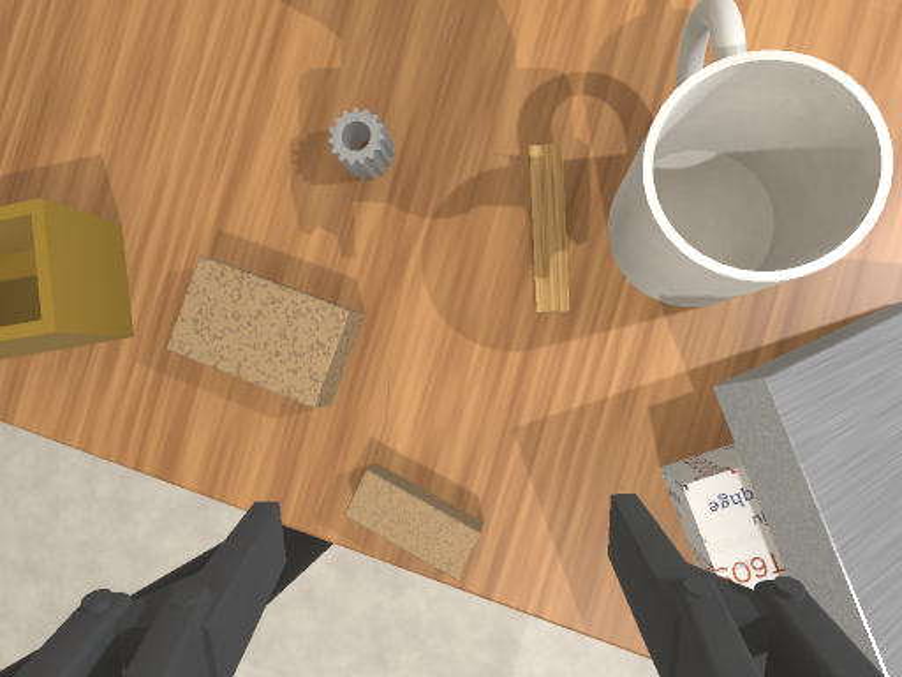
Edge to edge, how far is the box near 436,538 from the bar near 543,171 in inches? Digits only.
3.7
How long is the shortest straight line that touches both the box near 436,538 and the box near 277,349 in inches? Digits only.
1.4
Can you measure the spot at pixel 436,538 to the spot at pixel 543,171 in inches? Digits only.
6.6
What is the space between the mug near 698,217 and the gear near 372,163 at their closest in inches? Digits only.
4.1
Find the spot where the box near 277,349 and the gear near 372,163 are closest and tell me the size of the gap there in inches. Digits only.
2.4
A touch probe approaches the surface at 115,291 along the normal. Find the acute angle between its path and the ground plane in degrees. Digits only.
0
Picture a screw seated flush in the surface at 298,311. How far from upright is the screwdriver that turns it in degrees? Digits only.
0
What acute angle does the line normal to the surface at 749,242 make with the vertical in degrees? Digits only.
0
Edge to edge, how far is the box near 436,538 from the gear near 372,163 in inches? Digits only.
5.3
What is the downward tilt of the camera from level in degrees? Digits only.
82
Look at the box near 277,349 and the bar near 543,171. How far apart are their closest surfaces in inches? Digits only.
3.2
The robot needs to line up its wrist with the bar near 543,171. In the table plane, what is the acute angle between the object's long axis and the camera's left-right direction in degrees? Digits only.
88
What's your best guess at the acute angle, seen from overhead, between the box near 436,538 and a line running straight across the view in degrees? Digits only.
27
